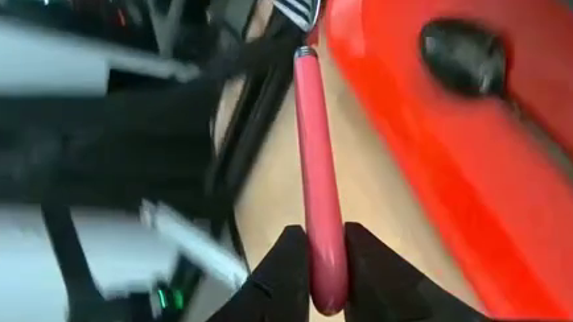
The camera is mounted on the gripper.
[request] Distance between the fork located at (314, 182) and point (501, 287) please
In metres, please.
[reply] About 0.132 m.
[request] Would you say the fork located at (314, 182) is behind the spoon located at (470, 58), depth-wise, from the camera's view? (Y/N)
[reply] N
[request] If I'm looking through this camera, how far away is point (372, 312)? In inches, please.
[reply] I'd estimate 2.7 in.
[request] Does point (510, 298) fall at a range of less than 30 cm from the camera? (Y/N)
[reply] Y
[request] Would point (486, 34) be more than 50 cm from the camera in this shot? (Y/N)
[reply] N
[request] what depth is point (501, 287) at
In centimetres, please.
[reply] 18.8 cm.
